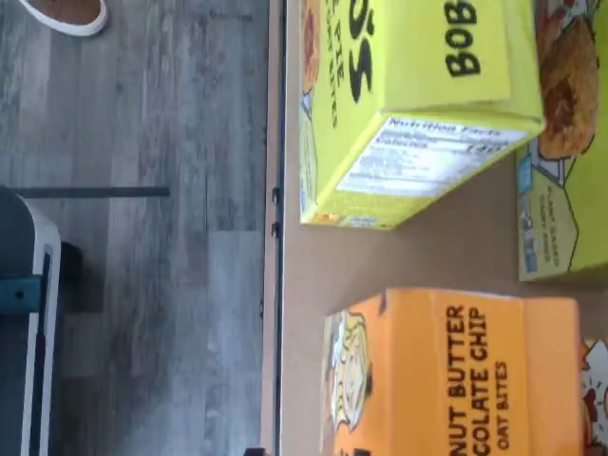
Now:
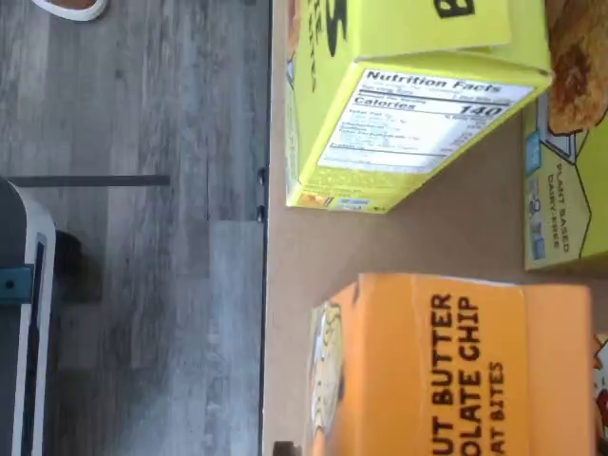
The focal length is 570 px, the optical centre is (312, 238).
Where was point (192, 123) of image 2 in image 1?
[191, 136]
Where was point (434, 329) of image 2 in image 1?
[449, 334]
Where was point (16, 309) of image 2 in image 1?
[24, 317]
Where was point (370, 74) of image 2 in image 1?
[392, 121]
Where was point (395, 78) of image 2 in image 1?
[413, 124]
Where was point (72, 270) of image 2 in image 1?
[74, 280]
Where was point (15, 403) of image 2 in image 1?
[24, 410]
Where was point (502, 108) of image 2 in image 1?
[501, 147]
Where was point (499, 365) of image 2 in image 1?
[503, 364]
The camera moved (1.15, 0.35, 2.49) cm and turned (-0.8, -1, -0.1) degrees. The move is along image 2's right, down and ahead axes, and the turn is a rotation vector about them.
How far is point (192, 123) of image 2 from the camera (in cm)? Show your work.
In image 1: (191, 136)
Lens distortion: small
Corrected for the turn = (191, 136) rotated by (0.8, 1, 0.1) degrees = (201, 128)
Disparity in x = 201 - 192 = 9 px, too small to triangulate
Depth ≈ 102.8 cm
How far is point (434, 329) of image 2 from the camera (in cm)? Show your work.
In image 1: (449, 334)
Lens distortion: small
Corrected for the turn = (449, 334) rotated by (0.8, 1, 0.1) degrees = (459, 326)
Disparity in x = 459 - 434 = 25 px
Pixels from centre = 459 - 312 = 147 px
Depth = (focal length * move right - pixels from centre * move ahead) / disparity = (570 * 1.15 - 147 * 2.49) / 25 = (655.5 - 366.03) / 25 = 289.47 / 25 = 11.6 cm
